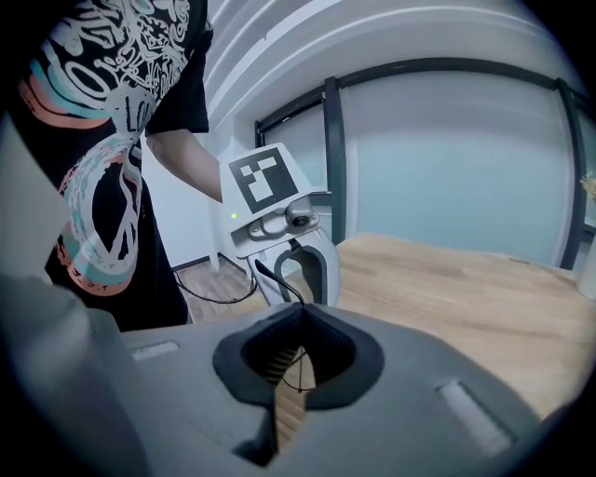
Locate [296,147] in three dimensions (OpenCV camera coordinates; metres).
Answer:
(-0.028, -0.794, 1.182)

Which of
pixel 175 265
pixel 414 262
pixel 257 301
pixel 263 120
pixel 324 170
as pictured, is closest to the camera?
pixel 257 301

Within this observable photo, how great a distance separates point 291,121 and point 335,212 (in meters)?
0.975

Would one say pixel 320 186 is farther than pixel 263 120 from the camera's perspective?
No

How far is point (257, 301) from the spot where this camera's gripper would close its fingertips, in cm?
16.5

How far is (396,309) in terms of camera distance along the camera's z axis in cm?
18.9

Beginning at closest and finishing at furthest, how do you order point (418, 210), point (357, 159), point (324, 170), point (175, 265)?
1. point (418, 210)
2. point (357, 159)
3. point (324, 170)
4. point (175, 265)

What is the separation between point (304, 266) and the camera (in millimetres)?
184

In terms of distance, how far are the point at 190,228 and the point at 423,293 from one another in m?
2.726

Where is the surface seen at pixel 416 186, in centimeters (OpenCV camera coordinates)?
(71.6, -28.5, 68.9)

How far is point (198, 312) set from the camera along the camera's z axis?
1050mm

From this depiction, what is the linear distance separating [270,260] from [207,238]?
243.1 centimetres

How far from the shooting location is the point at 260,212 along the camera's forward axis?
4.84 inches

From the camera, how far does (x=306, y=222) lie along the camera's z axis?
0.479 ft

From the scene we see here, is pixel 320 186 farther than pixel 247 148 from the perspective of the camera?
No

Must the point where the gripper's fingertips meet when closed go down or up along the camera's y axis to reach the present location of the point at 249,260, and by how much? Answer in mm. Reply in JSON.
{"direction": "up", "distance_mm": 24}

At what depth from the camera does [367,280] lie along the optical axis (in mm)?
279

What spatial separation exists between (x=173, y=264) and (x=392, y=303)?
2784 millimetres

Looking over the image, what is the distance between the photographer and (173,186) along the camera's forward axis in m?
1.708

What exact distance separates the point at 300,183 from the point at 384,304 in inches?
9.29

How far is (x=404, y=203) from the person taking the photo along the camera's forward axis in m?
0.763

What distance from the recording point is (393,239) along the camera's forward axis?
1.688 ft

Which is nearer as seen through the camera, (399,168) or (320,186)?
(399,168)

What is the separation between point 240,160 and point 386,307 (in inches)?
11.39

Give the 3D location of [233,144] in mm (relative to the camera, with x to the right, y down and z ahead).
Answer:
(-690, -922, 1241)

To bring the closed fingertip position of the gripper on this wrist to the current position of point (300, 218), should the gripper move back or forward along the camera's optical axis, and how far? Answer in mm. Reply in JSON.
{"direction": "forward", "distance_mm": 31}

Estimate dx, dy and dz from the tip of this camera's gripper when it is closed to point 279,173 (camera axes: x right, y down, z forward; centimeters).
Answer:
(-1.2, -11.1, 2.4)
